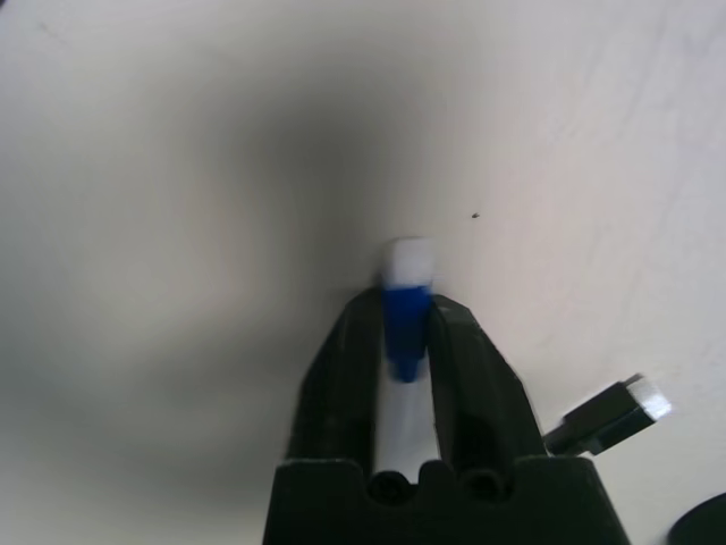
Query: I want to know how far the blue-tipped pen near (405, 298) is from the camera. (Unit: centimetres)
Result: Around 11.4 cm.
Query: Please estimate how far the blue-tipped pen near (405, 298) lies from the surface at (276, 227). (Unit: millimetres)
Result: 37 mm or so.
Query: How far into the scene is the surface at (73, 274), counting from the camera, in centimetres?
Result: Approximately 10.5 cm.
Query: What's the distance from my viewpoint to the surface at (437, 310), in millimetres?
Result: It's roughly 113 mm from the lens.
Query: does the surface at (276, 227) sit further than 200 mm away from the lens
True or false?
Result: false
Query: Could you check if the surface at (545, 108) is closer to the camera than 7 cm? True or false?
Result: false
